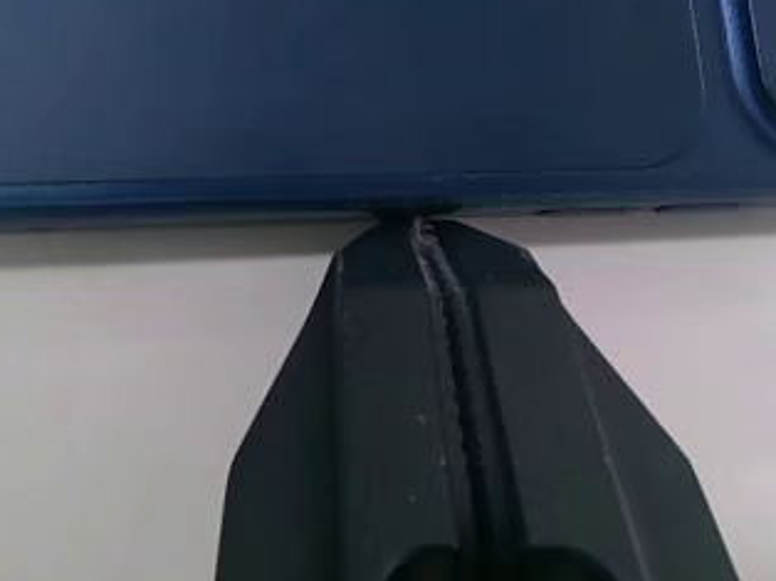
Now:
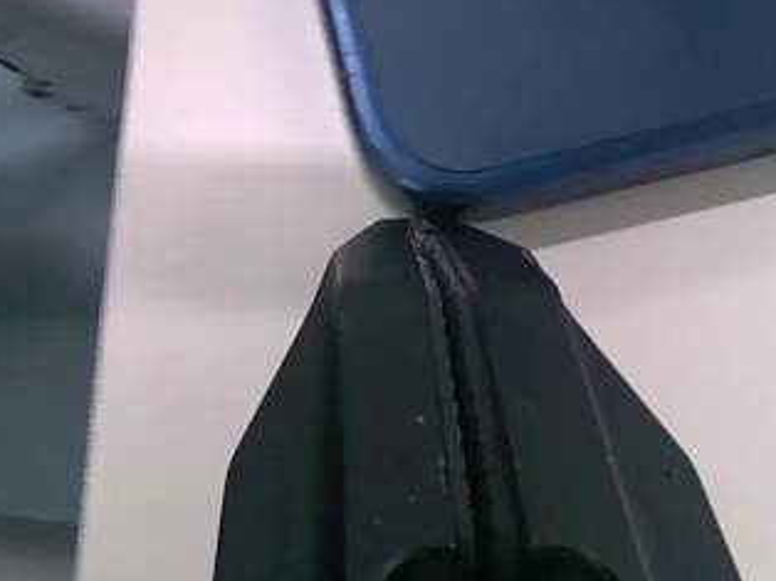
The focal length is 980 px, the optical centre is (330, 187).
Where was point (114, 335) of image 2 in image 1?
out of view
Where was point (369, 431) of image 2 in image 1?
on the gripper
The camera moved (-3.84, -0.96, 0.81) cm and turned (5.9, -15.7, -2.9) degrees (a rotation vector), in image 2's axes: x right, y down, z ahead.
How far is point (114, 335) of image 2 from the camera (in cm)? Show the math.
Same point in image 1: out of view, so can't triangulate
Depth: about 10.4 cm
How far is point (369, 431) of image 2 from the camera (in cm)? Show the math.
Same point in image 1: it moves with the camera, so can't triangulate
Depth: about 6.3 cm
